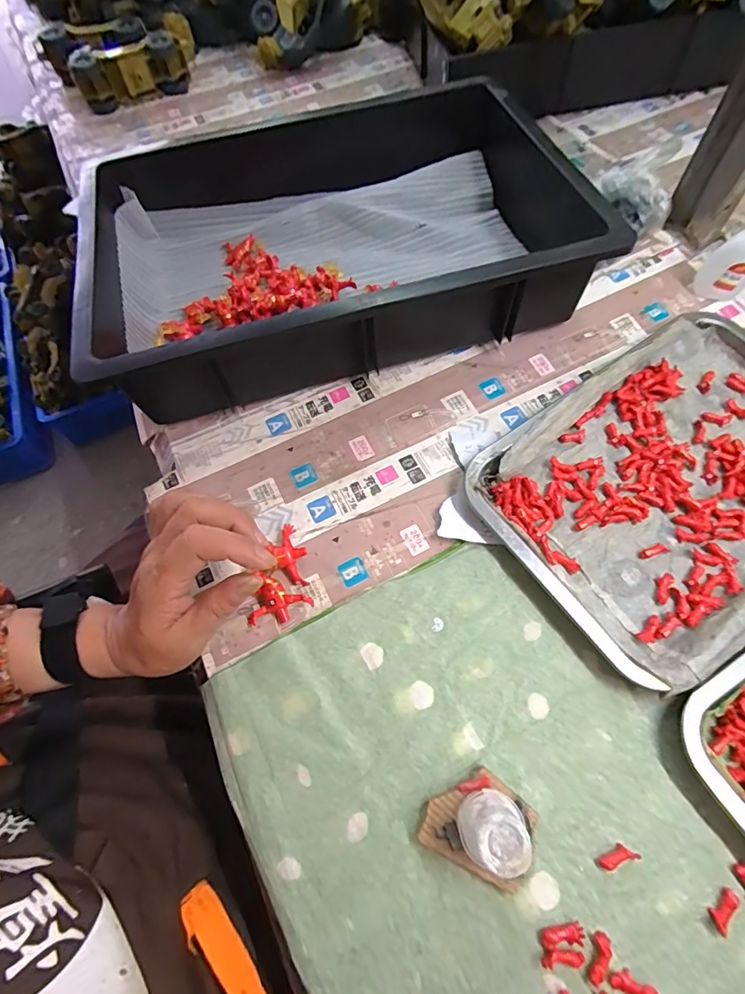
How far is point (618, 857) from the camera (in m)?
0.270
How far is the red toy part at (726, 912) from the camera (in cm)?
26.1
